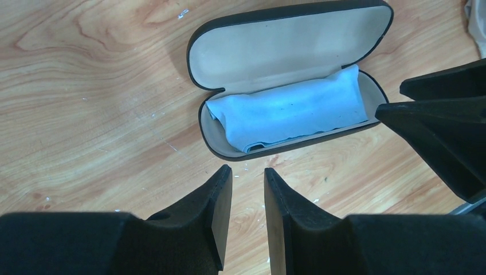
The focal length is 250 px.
I need to know which of the case at (262, 50) and the light blue cloth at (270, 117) is closer to the gripper fingertips. light blue cloth
